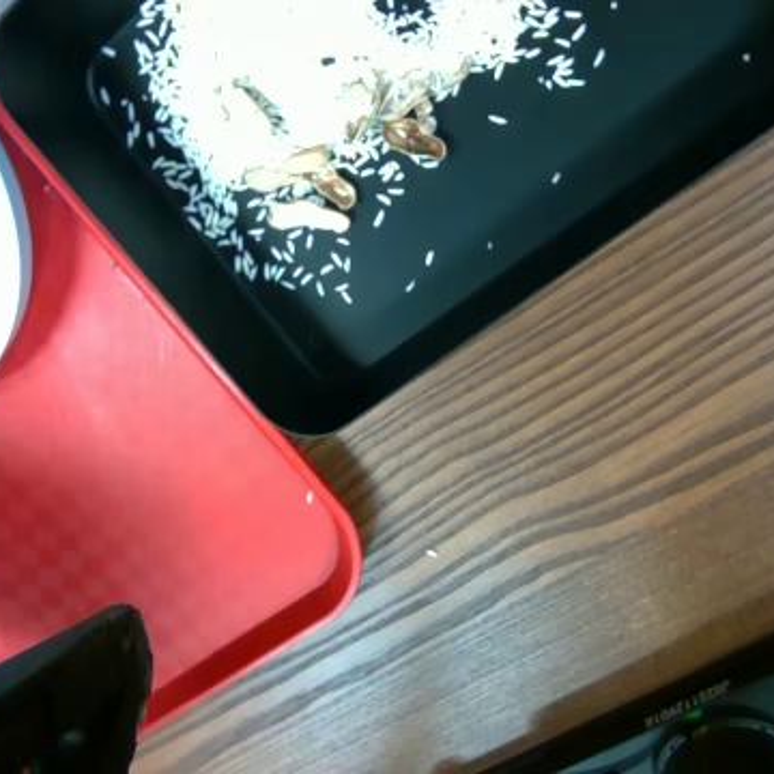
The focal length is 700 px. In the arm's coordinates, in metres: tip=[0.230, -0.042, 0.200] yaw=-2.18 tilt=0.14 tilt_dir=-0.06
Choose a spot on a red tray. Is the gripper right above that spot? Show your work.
Red tray: at (104, 486)
Spot straight below the gripper: (520, 313)
Offset right in the image ≈ -0.204 m
Offset up in the image ≈ -0.091 m
Image right, in the arm's axes = (cos(yaw), sin(yaw)) = (cos(-2.18), sin(-2.18)) = (-0.572, -0.820)
Image up, in the arm's axes = (-sin(yaw), cos(yaw)) = (0.820, -0.572)
Move = offset right × image right + offset up × image up = -0.204 × (-0.572, -0.820) + (-0.091) × (0.820, -0.572) = (0.042, 0.219) m
Goal = tip + move = (0.230, -0.042) + (0.042, 0.219) = (0.272, 0.177) m
Length of the move = √(0.042² + 0.219²) = 0.223 m
Lined up (within 0.02 m)? 0.223 ≥ 0.02, so no
